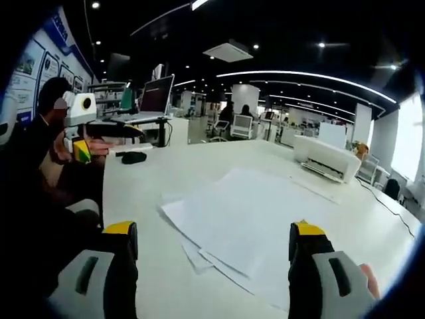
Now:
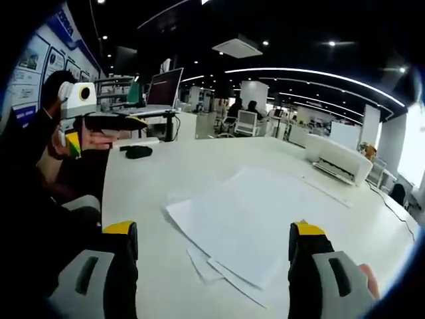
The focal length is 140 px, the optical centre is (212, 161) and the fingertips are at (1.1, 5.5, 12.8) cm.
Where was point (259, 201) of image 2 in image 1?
[247, 199]
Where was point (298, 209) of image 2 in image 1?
[286, 208]
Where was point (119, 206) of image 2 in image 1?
[118, 208]
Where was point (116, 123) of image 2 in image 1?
[114, 130]
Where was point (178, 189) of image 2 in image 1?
[173, 191]
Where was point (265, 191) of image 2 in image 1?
[253, 191]
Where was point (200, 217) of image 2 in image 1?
[193, 215]
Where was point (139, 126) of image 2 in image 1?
[137, 135]
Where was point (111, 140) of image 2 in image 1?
[109, 146]
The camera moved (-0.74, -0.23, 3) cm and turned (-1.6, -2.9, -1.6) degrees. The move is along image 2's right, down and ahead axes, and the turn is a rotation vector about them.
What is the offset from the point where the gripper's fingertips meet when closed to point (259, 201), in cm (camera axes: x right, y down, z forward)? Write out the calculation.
Same point in image 1: (247, 199)
Lens distortion: small
Without the rotation = (247, 199) rotated by (1.6, 2.9, 1.6) degrees = (253, 196)
Shift in x = 253 - 259 = -6 px, too small to triangulate
Estimated depth ≈ 30.2 cm
Right of the camera ≈ 10.7 cm
Down from the camera ≈ 9.2 cm
Offset = (right, down, depth) - fingertips = (10.7, 9.2, 30.2) - (1.1, 5.5, 12.8) = (9.6, 3.7, 17.4) cm
Between the fingers? no
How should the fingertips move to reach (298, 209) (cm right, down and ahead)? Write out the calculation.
Same point in image 1: (286, 208)
Lens distortion: too large to triangulate
Estimated depth ≈ 27.4 cm
Right of the camera ≈ 20.4 cm
Down from the camera ≈ 11.6 cm
Offset = (right, down, depth) - fingertips = (20.4, 11.6, 27.4) - (1.1, 5.5, 12.8) = (19.3, 6.1, 14.6) cm
Between the fingers? no
